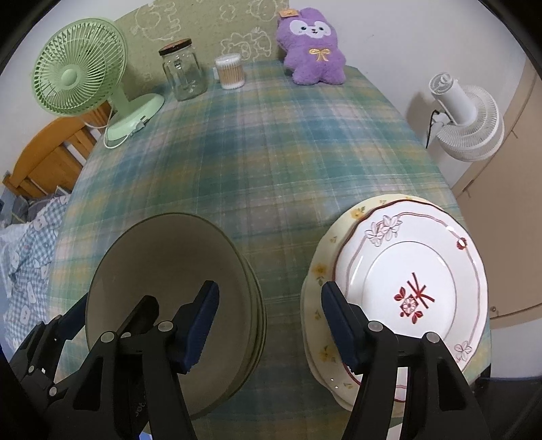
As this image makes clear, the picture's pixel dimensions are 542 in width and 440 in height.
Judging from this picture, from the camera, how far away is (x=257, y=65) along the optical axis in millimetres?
395

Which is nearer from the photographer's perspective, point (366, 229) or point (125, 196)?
point (366, 229)

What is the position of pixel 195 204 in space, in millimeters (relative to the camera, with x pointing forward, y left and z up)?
(243, 90, 33)

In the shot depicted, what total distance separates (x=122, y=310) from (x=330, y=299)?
5.59 inches

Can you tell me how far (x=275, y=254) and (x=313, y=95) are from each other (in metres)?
0.318

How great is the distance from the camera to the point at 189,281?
0.140 m

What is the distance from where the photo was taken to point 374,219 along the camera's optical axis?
6.29 inches

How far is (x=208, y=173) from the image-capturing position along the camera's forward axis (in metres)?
0.263

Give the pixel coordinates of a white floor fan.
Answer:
(463,125)

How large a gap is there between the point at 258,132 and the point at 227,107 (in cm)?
11.1

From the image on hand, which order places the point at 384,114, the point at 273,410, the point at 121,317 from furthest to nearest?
1. the point at 384,114
2. the point at 273,410
3. the point at 121,317

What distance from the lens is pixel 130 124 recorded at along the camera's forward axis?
338 mm

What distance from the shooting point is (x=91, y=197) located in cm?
27.7

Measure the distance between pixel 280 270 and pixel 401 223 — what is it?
12.4 centimetres

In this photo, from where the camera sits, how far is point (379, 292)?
6.16 inches

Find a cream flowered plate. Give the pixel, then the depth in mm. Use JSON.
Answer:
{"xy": [321, 267], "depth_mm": 157}

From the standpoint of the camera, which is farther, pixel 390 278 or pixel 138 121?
pixel 138 121

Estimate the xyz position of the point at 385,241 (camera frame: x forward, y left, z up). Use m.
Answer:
(0.165, -0.103, -0.009)

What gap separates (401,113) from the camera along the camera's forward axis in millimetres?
556
